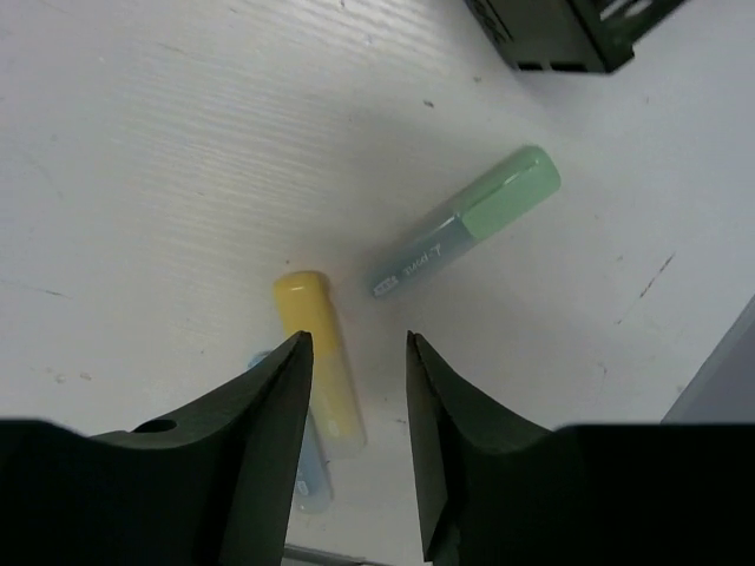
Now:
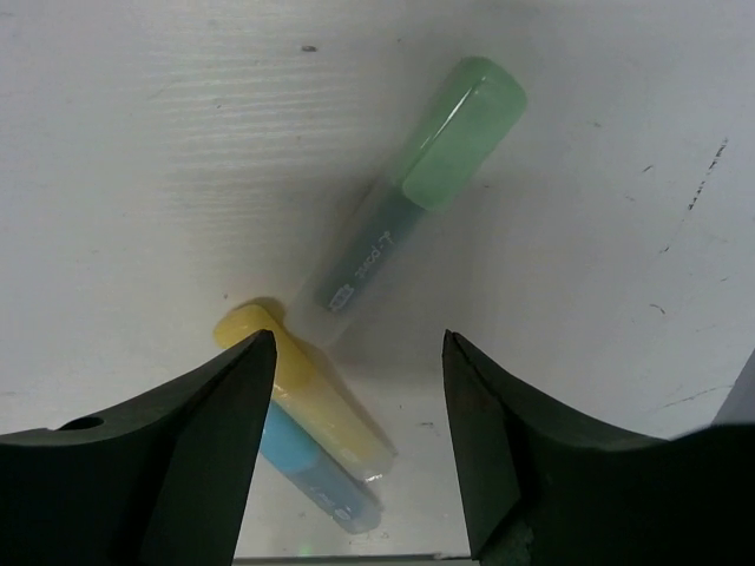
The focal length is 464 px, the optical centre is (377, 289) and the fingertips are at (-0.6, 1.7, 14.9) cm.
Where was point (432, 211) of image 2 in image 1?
[477, 239]
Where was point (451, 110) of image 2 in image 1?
[511, 174]
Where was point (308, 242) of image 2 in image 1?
[372, 237]
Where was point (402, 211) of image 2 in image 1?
[455, 233]
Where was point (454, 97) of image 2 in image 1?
[515, 166]
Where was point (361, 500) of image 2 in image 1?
[322, 478]
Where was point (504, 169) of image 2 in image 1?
[526, 228]
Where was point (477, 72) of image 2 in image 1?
[533, 156]
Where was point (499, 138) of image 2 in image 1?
[536, 204]
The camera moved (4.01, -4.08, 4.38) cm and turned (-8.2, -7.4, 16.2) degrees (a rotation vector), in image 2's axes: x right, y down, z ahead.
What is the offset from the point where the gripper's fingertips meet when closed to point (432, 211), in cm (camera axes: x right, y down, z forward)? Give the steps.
In image 1: (477, 239)
Lens distortion: small
With the camera's turn undone = (477, 239) rotated by (8.2, 7.4, -16.2) degrees = (516, 131)
Parallax in x = 516 - 432 = 84 px
Pixels from centre = 516 - 377 = 139 px
Depth = (focal length * move right - pixels from centre * move ahead) / parallax = (464 * 4.01 - 139 * 4.38) / 84 = (1860.64 - 608.82) / 84 = 1251.82 / 84 = 14.9 cm
Right of the camera = (x - centre x) * depth / focal length = (432 - 377) * 14.9 / 464 = 1.8 cm
Down from the camera = (y - centre y) * depth / focal length = (211 - 289) * 14.9 / 464 = -2.5 cm
From the fingertips = (right, down, depth) - fingertips = (1.8, -2.5, 14.9) - (-0.6, 1.7, 14.9) = (2.4, -4.2, 0.0) cm
Would the fingertips close on that exact spot? no
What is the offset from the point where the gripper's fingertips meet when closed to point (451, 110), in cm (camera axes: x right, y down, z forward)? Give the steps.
In image 1: (511, 174)
Lens distortion: small
With the camera's turn undone = (511, 174) rotated by (8.2, 7.4, -16.2) degrees = (536, 48)
Parallax in x = 536 - 451 = 85 px
Pixels from centre = 536 - 377 = 159 px
Depth = (focal length * move right - pixels from centre * move ahead) / parallax = (464 * 4.01 - 159 * 4.38) / 85 = (1860.64 - 696.42) / 85 = 1164.22 / 85 = 13.7 cm
Right of the camera = (x - centre x) * depth / focal length = (451 - 377) * 13.7 / 464 = 2.2 cm
Down from the camera = (y - centre y) * depth / focal length = (110 - 289) * 13.7 / 464 = -5.3 cm
From the fingertips = (right, down, depth) - fingertips = (2.2, -5.3, 13.7) - (-0.6, 1.7, 14.9) = (2.8, -7.0, -1.2) cm
Would the fingertips close on that exact spot? no
